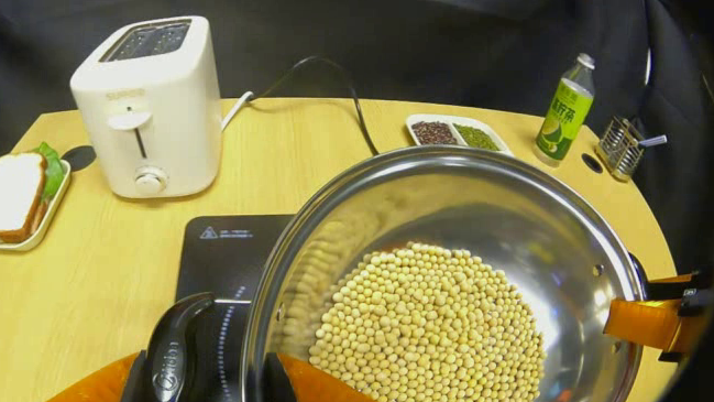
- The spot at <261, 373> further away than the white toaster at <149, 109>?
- no
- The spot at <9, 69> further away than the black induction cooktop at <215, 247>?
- yes
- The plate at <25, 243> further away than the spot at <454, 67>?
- no
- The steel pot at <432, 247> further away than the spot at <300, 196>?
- no
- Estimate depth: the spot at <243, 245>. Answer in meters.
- 0.248 m.
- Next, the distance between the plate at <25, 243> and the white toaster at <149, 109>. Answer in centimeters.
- Roughly 19.0 cm.
